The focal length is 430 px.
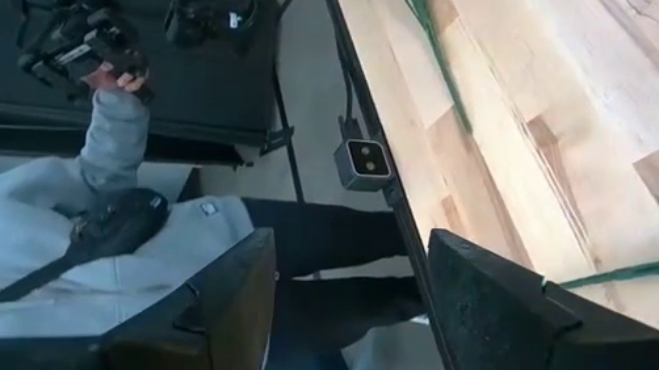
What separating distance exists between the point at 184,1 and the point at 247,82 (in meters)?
1.905

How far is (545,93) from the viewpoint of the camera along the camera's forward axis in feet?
0.989

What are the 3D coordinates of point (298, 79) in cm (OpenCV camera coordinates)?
(-17.9, -60.8, 242.1)

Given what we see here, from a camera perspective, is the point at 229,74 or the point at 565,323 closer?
the point at 565,323

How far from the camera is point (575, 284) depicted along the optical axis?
0.277 m

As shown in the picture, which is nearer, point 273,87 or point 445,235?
point 445,235

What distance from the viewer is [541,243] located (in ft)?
0.977

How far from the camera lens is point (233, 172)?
3.265m

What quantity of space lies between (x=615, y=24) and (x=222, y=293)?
0.300 metres

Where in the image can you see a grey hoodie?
(34, 249)

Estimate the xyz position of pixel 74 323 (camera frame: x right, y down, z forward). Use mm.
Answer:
(-339, 183, 557)

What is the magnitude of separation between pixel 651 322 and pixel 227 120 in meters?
2.498

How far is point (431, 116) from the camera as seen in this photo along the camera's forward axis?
0.394m

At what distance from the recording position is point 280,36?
2686 mm

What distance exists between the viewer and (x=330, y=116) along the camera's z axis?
82.35 inches

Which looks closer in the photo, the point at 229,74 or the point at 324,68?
the point at 324,68

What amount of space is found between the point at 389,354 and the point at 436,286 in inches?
60.46

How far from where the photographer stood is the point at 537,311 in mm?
65
